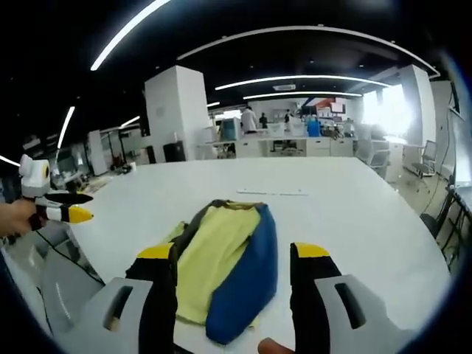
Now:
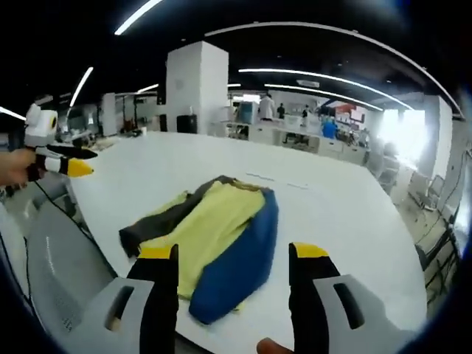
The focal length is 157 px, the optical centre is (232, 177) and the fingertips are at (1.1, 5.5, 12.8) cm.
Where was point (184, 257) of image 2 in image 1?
[189, 289]
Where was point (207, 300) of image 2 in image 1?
[219, 321]
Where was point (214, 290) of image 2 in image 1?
[225, 312]
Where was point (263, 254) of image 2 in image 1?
[267, 269]
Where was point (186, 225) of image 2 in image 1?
[187, 256]
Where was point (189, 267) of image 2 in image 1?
[196, 297]
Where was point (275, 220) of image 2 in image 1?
[273, 233]
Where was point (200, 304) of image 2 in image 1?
[213, 326]
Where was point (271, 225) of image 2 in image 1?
[270, 239]
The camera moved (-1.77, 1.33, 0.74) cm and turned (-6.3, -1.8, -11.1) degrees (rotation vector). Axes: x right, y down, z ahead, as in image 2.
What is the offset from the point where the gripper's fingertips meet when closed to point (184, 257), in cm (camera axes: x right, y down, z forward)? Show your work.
In image 1: (189, 289)
Lens distortion: too large to triangulate
Depth by eye ≈ 26.3 cm
Right of the camera ≈ -9.4 cm
Down from the camera ≈ 15.5 cm
Offset = (right, down, depth) − fingertips = (-9.4, 15.5, 26.3) − (1.1, 5.5, 12.8) = (-10.5, 10.0, 13.5) cm
Between the fingers? no
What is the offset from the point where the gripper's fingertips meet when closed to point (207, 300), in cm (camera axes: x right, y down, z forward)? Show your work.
In image 1: (219, 321)
Lens distortion: too large to triangulate
Depth by eye ≈ 17.7 cm
Right of the camera ≈ -3.8 cm
Down from the camera ≈ 18.2 cm
Offset = (right, down, depth) − fingertips = (-3.8, 18.2, 17.7) − (1.1, 5.5, 12.8) = (-4.9, 12.7, 4.9) cm
Between the fingers? no
